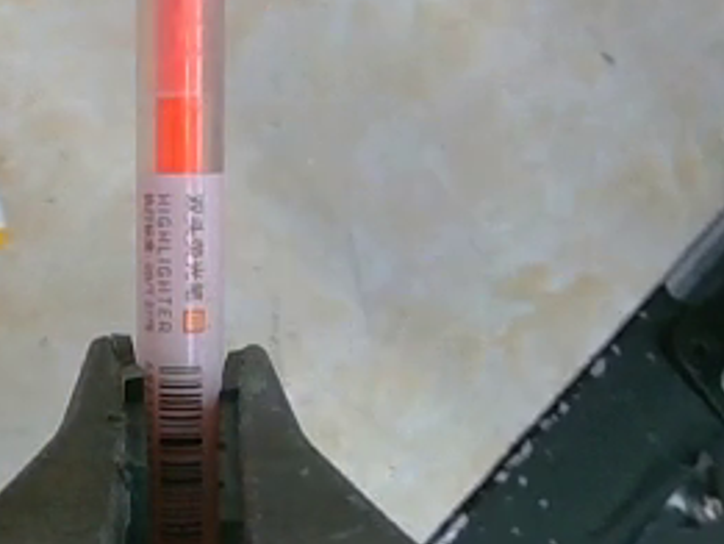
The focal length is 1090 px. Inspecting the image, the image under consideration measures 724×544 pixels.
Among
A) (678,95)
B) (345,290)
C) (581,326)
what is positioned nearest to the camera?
(345,290)

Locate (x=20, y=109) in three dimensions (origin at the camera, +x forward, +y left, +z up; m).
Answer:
(0.354, 0.115, 0.055)

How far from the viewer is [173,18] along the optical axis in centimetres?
11.6

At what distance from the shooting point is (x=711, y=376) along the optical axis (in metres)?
0.47

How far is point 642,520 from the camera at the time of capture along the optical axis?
45.8 centimetres

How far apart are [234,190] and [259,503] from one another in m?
0.30

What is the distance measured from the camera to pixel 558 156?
460 millimetres

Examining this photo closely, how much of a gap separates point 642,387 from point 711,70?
0.15 m

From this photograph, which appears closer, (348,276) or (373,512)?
(373,512)

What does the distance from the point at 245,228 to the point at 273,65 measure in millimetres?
63

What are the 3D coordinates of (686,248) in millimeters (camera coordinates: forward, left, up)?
(488, -136, 11)

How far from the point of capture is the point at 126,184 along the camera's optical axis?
1.215ft

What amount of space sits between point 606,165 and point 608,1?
0.07m

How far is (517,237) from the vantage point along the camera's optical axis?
1.466ft

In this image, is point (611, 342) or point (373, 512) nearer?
point (373, 512)

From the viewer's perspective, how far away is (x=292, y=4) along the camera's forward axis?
0.41 metres

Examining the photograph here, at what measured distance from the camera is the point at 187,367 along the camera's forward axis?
0.389ft

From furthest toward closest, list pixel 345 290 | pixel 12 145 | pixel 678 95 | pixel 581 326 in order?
pixel 678 95 → pixel 581 326 → pixel 345 290 → pixel 12 145

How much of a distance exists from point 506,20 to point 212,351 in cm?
35.8

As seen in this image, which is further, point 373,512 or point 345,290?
point 345,290

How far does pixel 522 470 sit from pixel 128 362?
325 mm

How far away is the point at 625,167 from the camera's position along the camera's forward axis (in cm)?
47.6

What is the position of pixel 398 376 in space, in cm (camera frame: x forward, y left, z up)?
(41.6, -1.2, -3.9)
